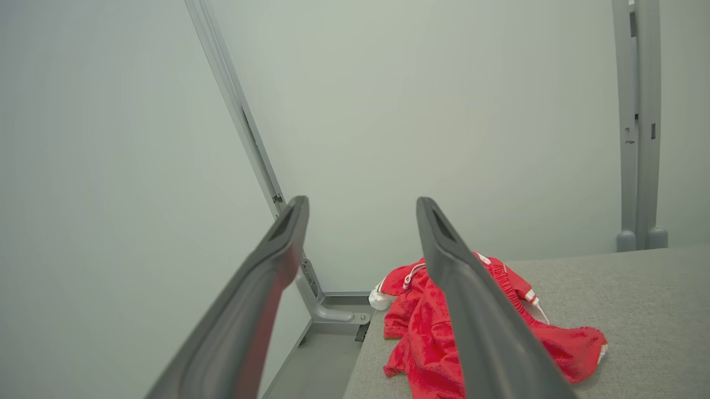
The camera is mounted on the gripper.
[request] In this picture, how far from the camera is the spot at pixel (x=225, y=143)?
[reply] 0.76 meters
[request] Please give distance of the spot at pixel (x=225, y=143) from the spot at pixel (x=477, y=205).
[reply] 0.73 meters
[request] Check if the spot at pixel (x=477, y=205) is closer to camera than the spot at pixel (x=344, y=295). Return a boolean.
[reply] True
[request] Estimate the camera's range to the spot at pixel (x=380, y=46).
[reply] 0.70 meters
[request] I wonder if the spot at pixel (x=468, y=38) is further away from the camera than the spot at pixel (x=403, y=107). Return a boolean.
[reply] False
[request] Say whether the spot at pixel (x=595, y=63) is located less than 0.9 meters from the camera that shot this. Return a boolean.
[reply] True
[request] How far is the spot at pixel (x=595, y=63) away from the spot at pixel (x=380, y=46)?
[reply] 0.48 meters
